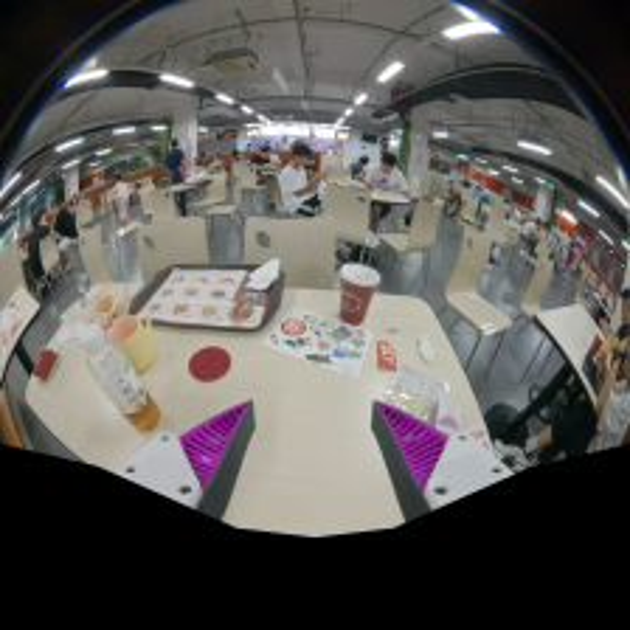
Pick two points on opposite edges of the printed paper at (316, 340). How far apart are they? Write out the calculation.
Physical size ≈ 20.7 cm
Endpoints: (275, 328), (364, 354)
Apparent size = √((364 - 275)² + (354 - 328)²) = 93 px
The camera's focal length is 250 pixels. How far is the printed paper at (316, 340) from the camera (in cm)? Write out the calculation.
Depth = focal length · physical size / apparent size = 250 · 20.7 / 93 = 55.6 cm
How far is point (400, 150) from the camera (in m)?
5.149
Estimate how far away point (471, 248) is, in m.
1.210
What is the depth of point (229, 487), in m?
0.081
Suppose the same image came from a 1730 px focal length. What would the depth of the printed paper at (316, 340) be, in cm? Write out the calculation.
Depth = focal length · physical size / apparent size = 1730 · 20.7 / 93 = 385.1 cm
